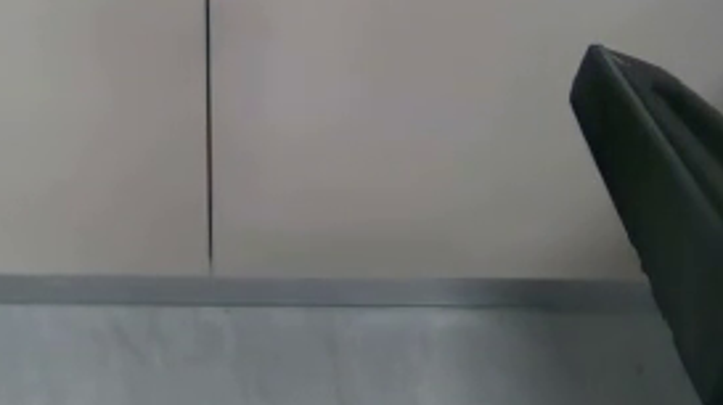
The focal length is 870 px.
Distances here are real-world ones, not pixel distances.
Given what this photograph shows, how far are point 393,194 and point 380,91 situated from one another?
101mm

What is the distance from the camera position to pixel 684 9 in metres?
0.56

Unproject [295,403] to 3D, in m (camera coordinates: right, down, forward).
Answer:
(-0.060, 0.170, 0.753)

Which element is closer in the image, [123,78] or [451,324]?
[123,78]

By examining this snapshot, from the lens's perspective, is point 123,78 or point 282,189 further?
point 282,189

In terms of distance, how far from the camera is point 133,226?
65.2 centimetres

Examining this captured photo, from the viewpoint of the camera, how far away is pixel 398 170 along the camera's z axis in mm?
636

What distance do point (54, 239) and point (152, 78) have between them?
0.18 m

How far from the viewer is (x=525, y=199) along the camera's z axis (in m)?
0.67

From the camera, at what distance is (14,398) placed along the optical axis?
0.72m

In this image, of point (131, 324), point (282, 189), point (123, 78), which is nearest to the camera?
point (123, 78)

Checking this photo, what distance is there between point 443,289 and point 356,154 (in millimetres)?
239

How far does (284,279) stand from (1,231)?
0.756 feet

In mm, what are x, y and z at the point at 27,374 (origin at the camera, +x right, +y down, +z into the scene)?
(-294, 153, 736)

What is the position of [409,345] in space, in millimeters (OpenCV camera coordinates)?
(37, 125, 804)

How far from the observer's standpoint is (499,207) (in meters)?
0.68

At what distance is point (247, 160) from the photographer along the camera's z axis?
0.61 meters

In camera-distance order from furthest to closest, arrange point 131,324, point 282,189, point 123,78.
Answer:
point 131,324
point 282,189
point 123,78

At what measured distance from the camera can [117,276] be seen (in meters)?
0.76

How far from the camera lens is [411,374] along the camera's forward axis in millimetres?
786

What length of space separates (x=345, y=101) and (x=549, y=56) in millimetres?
131

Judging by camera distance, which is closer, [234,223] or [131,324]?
[234,223]

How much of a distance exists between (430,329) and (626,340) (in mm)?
171
